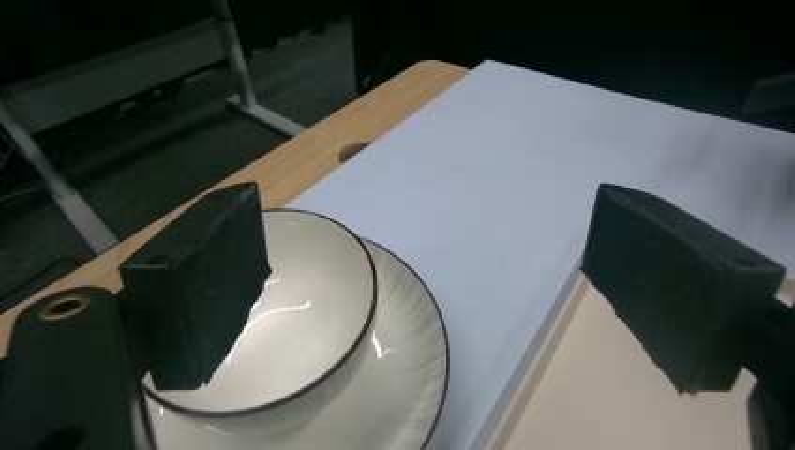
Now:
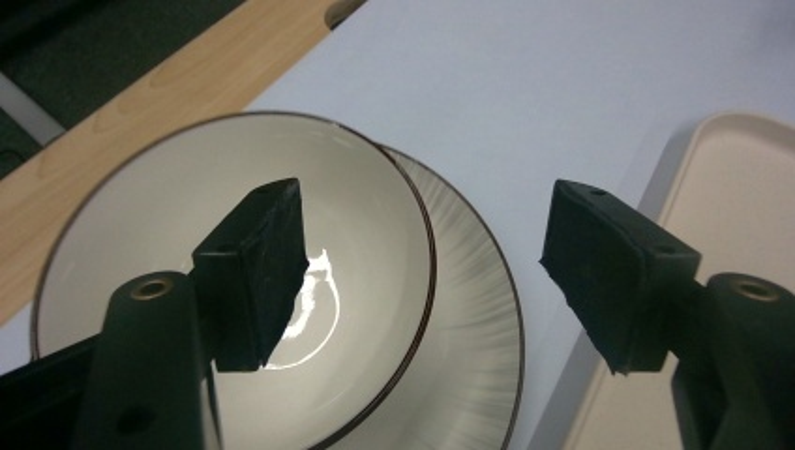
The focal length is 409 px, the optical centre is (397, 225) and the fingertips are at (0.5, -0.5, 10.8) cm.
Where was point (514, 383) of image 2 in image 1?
[438, 401]
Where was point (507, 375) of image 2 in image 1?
[435, 397]
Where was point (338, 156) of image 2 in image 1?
[318, 233]
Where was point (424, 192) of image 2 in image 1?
[390, 271]
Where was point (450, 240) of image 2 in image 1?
[407, 306]
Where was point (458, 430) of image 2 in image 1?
[399, 441]
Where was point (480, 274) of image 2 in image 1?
[426, 329]
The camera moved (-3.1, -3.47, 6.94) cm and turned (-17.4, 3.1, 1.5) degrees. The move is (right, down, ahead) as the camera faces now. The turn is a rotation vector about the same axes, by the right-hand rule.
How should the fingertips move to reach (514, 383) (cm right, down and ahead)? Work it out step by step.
In image 1: (438, 401)
Lens distortion: small
With the camera's turn undone = (438, 401) rotated by (17.4, -3.1, -1.5) degrees = (416, 266)
Parallax in y = 266 - 383 = -117 px
Pixels from centre = 266 - 225 = 41 px
Depth = (focal length * move down - pixels from centre * move ahead) / parallax = (409 * (-3.47) - 41 * 6.94) / (-117) = (-1419.23 - 284.54) / (-117) = -1703.77 / (-117) = 14.6 cm
Right of the camera = (x - centre x) * depth / focal length = (514 - 397) * 14.6 / 409 = 4.2 cm
Down from the camera = (y - centre y) * depth / focal length = (383 - 225) * 14.6 / 409 = 5.6 cm
From the fingertips = (right, down, depth) - fingertips = (4.2, 5.6, 14.6) - (0.5, -0.5, 10.8) = (3.7, 6.1, 3.8) cm
Would the fingertips close on that exact spot? no
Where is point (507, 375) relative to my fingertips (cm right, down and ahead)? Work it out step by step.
In image 1: (435, 397)
Lens distortion: small
With the camera's turn undone = (435, 397) rotated by (17.4, -3.1, -1.5) degrees = (413, 263)
Parallax in y = 263 - 375 = -112 px
Pixels from centre = 263 - 225 = 38 px
Depth = (focal length * move down - pixels from centre * move ahead) / parallax = (409 * (-3.47) - 38 * 6.94) / (-112) = (-1419.23 - 263.72) / (-112) = -1682.95 / (-112) = 15.0 cm
Right of the camera = (x - centre x) * depth / focal length = (507 - 397) * 15.0 / 409 = 4.0 cm
Down from the camera = (y - centre y) * depth / focal length = (375 - 225) * 15.0 / 409 = 5.5 cm
From the fingertips = (right, down, depth) - fingertips = (4.0, 5.5, 15.0) - (0.5, -0.5, 10.8) = (3.5, 6.0, 4.2) cm
Would the fingertips close on that exact spot? no
